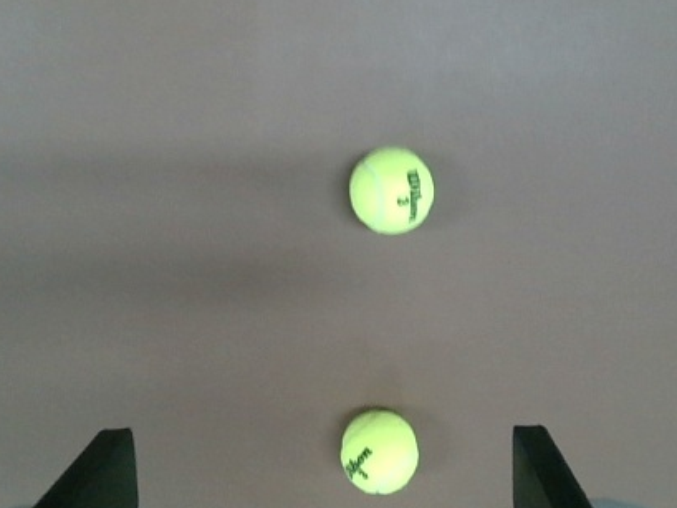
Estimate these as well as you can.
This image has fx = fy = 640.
On which side, left or right, of the fingers is the yellow-green tennis ball at pixel 389,189?
Answer: right
how far ahead along the gripper direction is the yellow-green tennis ball at pixel 389,189
Answer: 13.1 inches
How big a vertical shift, in the gripper's own frame, aims the gripper at the yellow-green tennis ball at pixel 389,189?
Answer: 1.3 inches up
